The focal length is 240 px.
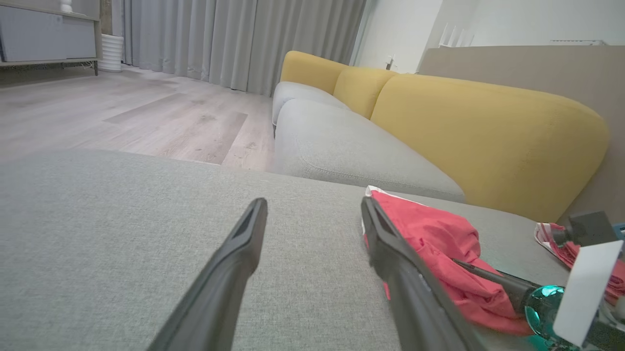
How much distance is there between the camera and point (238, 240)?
0.08m

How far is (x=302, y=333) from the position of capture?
17.4 cm

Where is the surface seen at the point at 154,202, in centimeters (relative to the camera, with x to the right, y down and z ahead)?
(-17.7, 1.8, 26.4)

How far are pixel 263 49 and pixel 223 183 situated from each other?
134.60 inches

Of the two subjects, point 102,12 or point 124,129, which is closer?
point 124,129

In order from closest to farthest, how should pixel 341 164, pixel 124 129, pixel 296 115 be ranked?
pixel 341 164, pixel 296 115, pixel 124 129

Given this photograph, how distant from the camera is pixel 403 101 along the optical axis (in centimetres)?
128.3

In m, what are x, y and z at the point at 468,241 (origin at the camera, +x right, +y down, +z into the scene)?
(0.187, 0.066, 0.282)

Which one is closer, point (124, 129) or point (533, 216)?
point (533, 216)

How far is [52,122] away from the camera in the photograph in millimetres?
1145

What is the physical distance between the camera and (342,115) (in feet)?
3.96

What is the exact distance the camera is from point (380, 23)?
8.356ft

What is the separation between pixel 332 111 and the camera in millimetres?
1244

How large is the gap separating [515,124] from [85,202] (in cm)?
95.6

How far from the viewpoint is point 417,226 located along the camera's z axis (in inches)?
10.59

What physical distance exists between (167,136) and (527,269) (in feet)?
5.18

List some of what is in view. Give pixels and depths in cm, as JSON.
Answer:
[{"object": "white ribbed cylinder", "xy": [111, 52], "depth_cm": 233.9}, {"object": "grey seat", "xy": [342, 151], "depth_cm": 68.6}]

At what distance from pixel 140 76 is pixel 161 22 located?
0.91 metres
